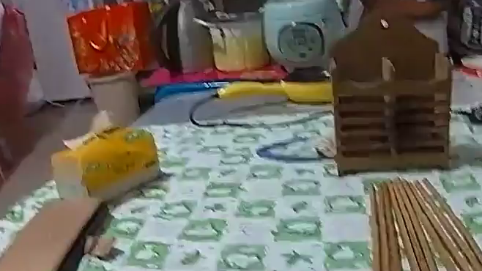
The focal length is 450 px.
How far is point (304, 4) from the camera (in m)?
1.089
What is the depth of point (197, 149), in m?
0.681
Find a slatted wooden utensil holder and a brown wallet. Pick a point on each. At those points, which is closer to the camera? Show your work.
Slatted wooden utensil holder: at (390, 75), depth ≈ 51.4 cm
Brown wallet: at (36, 266), depth ≈ 36.1 cm
Depths: 36.1 < 51.4
Closer to the camera: brown wallet
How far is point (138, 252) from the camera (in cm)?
41.8
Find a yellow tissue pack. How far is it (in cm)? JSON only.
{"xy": [105, 164], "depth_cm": 51.4}
